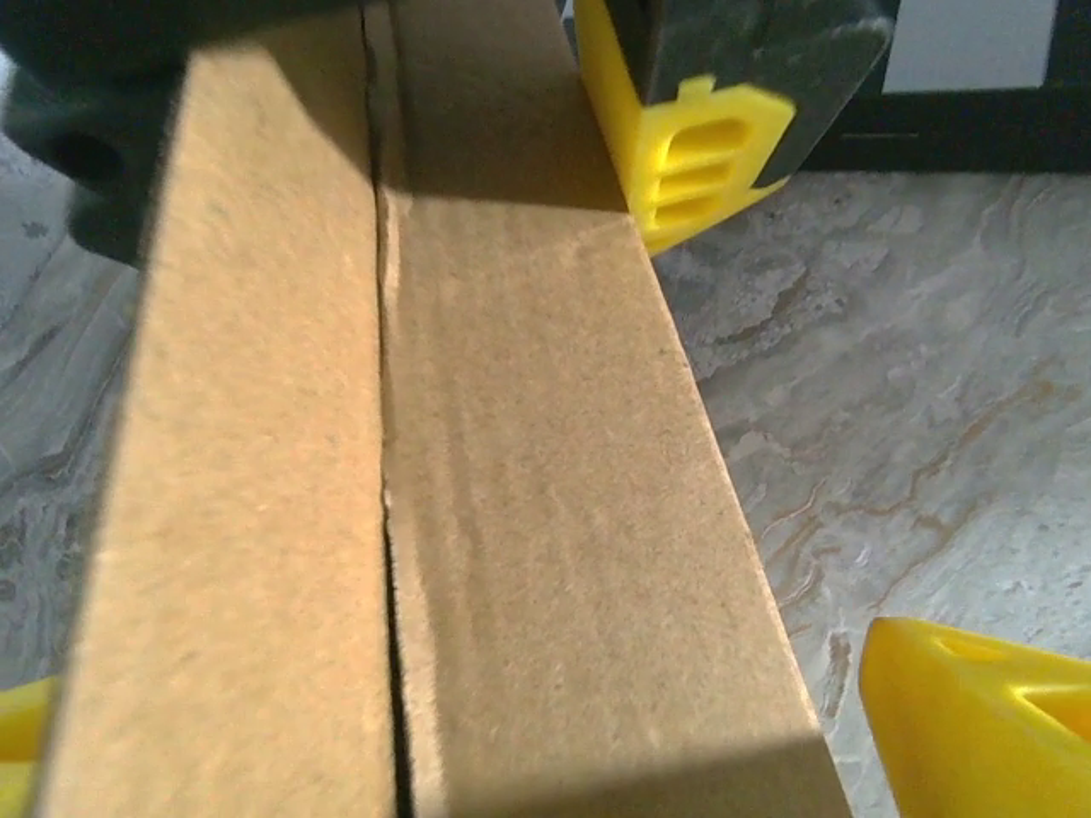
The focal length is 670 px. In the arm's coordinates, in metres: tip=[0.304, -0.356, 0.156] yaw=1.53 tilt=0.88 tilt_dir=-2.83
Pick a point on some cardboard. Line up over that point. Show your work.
Cardboard: at (600, 668)
Spot straight below the gripper: (563, 661)
Gap right in the image: about 0.012 m
Gap up in the image: about -0.001 m
Image right, in the arm's axes = (cos(yaw), sin(yaw)) = (cos(1.53), sin(1.53)) = (0.041, 0.999)
Image up, in the arm's axes = (-sin(yaw), cos(yaw)) = (-0.999, 0.041)
Move = gap right * image right + gap up * image up = 0.012 * (0.041, 0.999) + (-0.001) * (-0.999, 0.041) = (0.001, 0.012) m
Target = tip + move = (0.304, -0.356) + (0.001, 0.012) = (0.305, -0.344) m
Distance to move = sqrt(0.001^2 + 0.012^2) = 0.012 m
Lined up before the move (within 0.02 m)? 0.012 < 0.02, so yes
